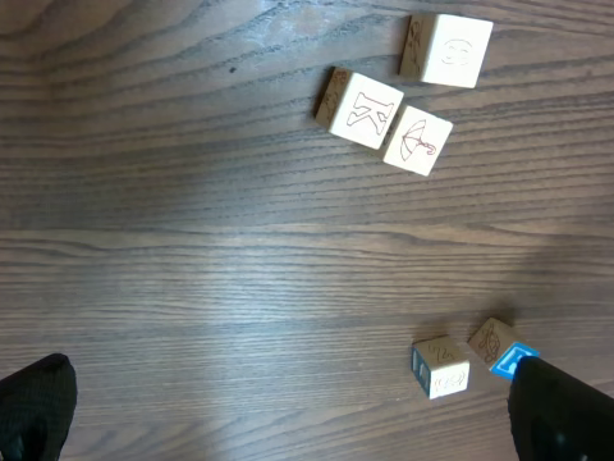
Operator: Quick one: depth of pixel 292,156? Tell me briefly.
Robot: Looks like 23.5 cm.
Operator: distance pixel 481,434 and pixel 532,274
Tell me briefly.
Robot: Around 18.0 cm, point to point.
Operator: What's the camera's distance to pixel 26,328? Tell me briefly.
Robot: 24.1 cm.
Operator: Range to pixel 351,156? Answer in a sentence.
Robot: Pixel 351,156 sits about 24.4 cm away.
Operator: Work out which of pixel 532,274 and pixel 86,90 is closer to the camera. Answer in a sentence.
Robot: That's pixel 86,90.
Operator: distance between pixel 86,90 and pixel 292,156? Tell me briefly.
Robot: approx 10.9 cm
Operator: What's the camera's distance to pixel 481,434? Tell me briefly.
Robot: Roughly 40.1 cm from the viewpoint.
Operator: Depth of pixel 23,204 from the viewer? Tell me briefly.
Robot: Around 21.1 cm.
